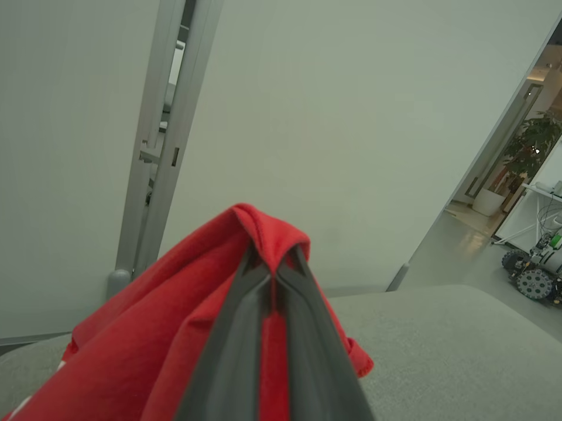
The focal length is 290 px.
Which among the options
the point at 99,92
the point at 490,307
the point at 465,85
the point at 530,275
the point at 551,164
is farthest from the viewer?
the point at 551,164

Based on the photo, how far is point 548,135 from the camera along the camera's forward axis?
10.901 ft

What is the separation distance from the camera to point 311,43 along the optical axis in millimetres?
513

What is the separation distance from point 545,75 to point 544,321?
3.24 m

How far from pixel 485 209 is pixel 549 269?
5.710 ft

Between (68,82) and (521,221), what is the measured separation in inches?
155.98

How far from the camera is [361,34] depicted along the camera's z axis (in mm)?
551

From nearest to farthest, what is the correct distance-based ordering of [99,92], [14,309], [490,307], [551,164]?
[99,92] < [14,309] < [490,307] < [551,164]

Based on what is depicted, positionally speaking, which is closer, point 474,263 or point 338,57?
point 338,57

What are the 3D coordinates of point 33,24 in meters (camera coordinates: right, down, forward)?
(-0.306, -0.231, 0.321)

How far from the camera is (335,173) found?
71.3cm

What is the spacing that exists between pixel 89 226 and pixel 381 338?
51.4 cm

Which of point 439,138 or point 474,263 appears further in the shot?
point 474,263

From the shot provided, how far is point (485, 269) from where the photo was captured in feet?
7.79

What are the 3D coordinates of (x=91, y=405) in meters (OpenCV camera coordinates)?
(-0.073, 0.076, 0.104)

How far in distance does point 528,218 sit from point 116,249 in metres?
3.85

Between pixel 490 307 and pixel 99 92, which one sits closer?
pixel 99 92

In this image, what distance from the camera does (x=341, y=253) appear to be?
904 mm

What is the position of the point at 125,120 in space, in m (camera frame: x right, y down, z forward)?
(-0.243, -0.141, 0.430)

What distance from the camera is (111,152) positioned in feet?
1.45

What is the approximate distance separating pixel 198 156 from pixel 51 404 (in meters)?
0.45

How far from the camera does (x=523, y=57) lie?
0.85 meters

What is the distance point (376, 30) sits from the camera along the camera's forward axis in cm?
56.3
